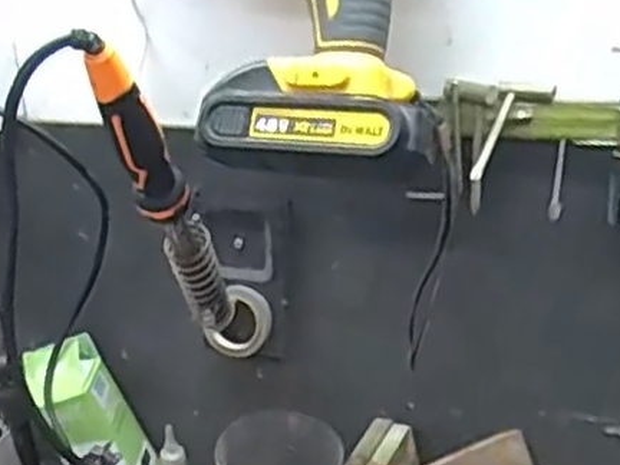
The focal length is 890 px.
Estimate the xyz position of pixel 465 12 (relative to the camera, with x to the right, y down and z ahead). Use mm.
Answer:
(84, -122, 543)

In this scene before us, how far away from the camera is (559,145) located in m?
0.546

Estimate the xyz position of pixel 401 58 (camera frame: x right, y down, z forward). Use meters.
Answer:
(0.050, -0.101, 0.563)

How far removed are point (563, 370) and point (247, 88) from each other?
0.981ft

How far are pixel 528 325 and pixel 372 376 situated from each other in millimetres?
118

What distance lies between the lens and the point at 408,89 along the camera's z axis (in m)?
0.452

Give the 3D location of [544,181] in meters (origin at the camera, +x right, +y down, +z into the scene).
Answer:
(0.133, -0.027, 0.554)

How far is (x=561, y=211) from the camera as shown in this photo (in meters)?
0.557

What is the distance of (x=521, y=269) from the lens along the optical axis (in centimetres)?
58.8

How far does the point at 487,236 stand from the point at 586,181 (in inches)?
2.65

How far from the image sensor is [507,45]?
543 millimetres

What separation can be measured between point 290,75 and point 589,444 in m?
0.343

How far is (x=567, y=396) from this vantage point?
2.013 ft

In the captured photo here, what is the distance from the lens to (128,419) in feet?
2.325

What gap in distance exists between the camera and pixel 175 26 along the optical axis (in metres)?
0.605

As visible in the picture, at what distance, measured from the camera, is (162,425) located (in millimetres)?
712
